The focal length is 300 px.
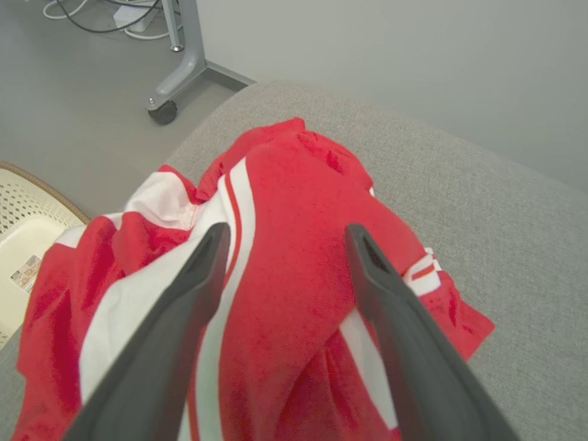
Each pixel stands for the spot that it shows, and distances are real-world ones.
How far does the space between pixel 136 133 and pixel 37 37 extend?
603 millimetres

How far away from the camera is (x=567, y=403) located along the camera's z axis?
0.180m

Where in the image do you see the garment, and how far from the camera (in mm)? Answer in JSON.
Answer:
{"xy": [285, 184], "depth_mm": 132}

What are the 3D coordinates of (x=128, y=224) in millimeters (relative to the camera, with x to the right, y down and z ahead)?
(-91, 2, 163)

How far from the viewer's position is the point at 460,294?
0.210m

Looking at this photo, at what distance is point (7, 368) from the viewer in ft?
0.606

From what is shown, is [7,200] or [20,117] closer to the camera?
[7,200]

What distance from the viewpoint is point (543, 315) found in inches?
8.20

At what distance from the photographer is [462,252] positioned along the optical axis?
0.750ft

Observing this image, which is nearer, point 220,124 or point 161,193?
point 161,193

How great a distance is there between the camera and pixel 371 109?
32.7cm

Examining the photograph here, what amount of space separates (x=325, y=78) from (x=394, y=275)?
24.74 inches

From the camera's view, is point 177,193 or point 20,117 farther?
point 20,117

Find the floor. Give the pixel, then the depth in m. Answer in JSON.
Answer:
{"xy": [27, 73], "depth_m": 0.834}

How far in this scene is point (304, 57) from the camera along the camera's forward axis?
2.000ft

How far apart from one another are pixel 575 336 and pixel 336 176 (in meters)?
0.214

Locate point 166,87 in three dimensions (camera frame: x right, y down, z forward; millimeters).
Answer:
(-314, -327, 722)

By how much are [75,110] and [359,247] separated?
37.70 inches

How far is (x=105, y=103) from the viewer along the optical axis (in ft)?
2.579
